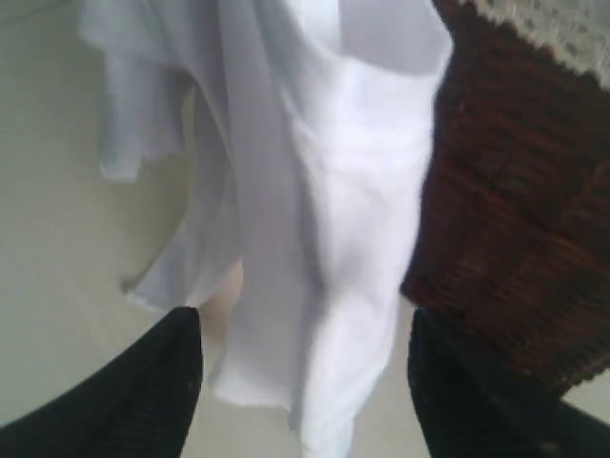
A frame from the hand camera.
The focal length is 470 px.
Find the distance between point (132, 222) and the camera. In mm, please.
About 523 millimeters.
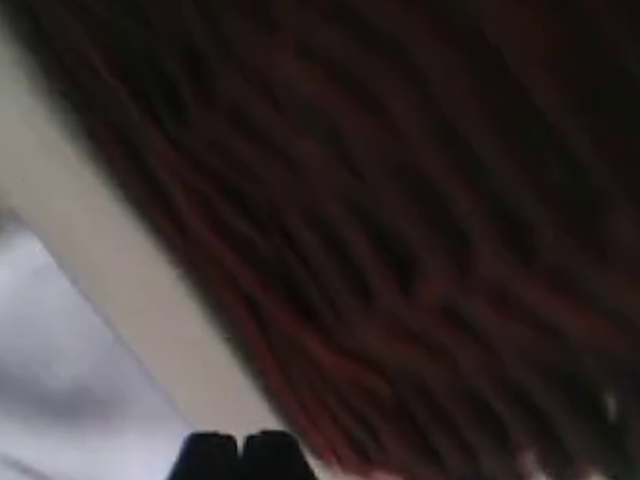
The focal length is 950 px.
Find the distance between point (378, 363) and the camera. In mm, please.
About 190 millimeters.
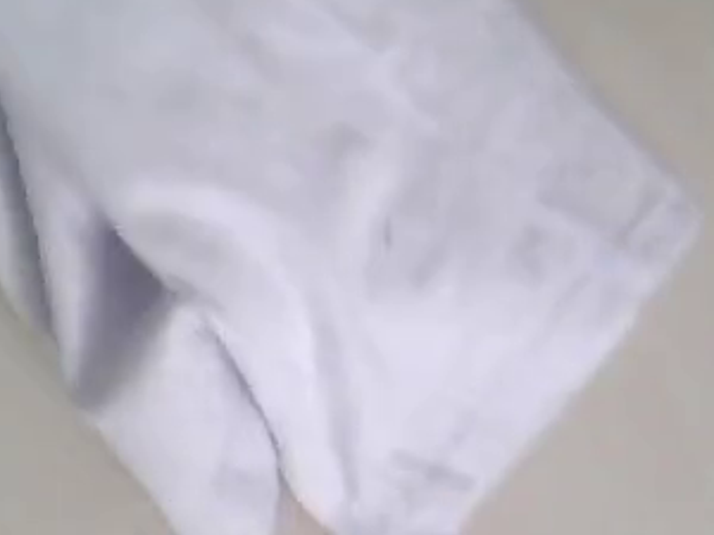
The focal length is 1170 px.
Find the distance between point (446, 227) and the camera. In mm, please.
About 377 millimeters.
